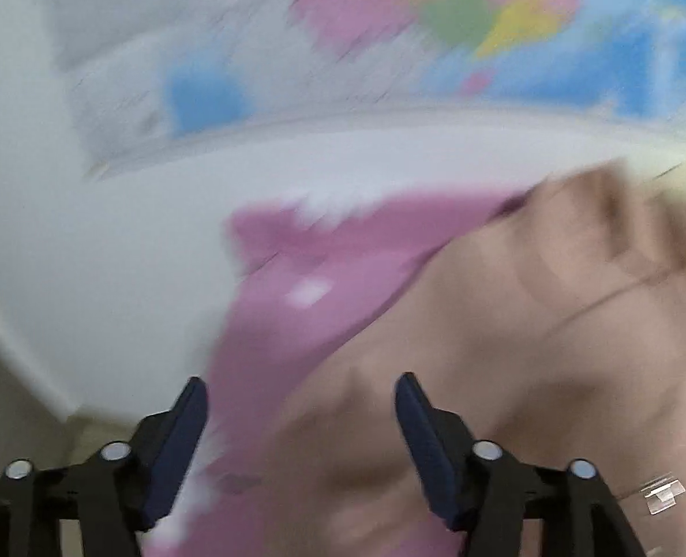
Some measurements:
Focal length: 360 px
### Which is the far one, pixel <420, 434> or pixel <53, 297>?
pixel <53, 297>

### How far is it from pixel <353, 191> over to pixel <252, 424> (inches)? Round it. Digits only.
10

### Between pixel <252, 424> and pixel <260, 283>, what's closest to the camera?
pixel <252, 424>

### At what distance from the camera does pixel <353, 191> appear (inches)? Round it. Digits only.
14

